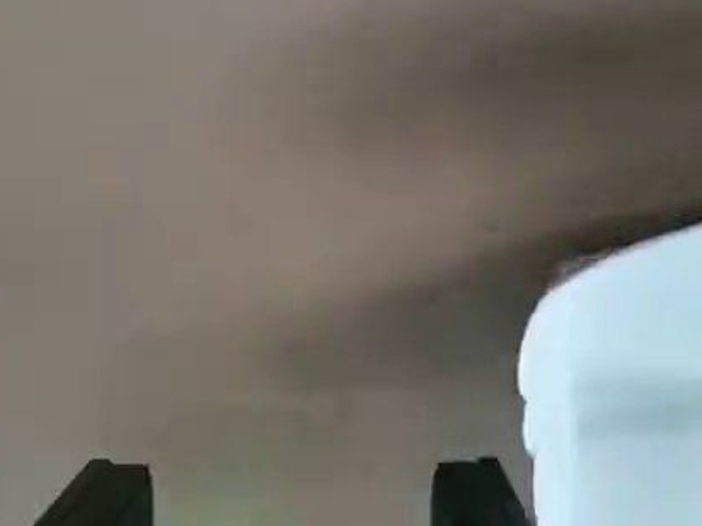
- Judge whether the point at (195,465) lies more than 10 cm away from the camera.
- Yes
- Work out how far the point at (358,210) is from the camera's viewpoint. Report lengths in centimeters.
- 18.6 cm.
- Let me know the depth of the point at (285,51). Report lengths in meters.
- It's 0.167 m away.
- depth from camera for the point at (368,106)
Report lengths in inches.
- It's roughly 6.7 in from the lens.
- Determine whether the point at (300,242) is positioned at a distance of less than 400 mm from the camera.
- Yes
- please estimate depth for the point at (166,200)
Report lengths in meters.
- 0.192 m, roughly.
